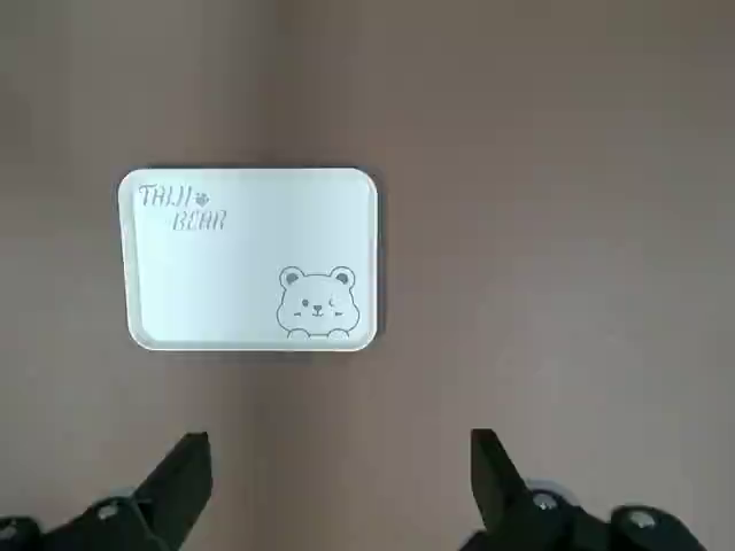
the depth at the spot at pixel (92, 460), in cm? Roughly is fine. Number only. 59
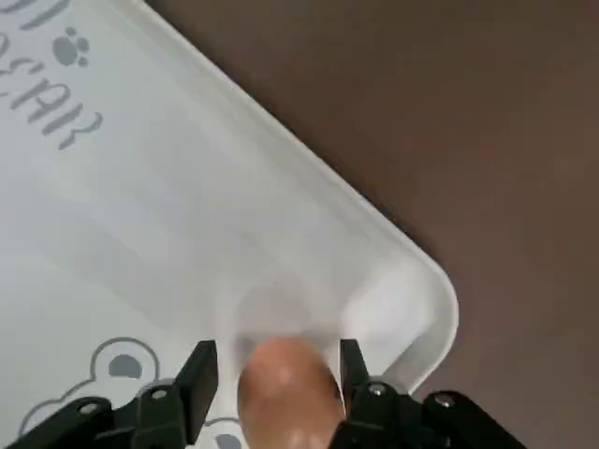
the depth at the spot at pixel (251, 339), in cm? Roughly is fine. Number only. 17
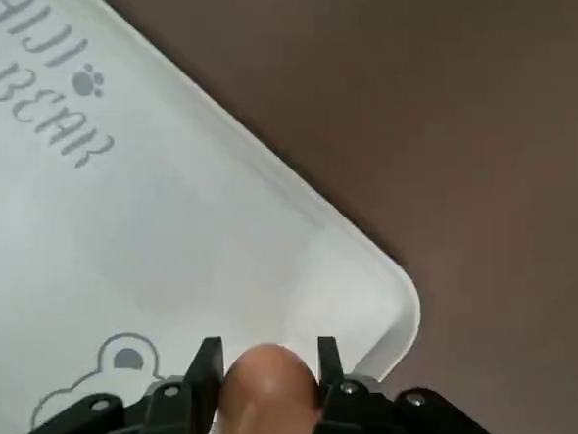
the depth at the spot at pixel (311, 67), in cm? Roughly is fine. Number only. 20
